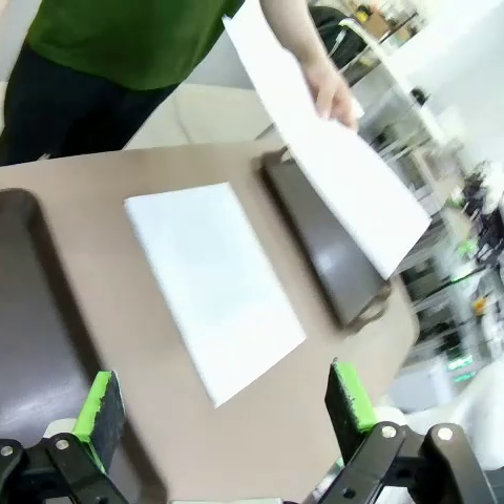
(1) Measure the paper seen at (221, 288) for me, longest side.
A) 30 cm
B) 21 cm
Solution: A) 30 cm
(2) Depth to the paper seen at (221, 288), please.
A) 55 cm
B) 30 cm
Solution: A) 55 cm
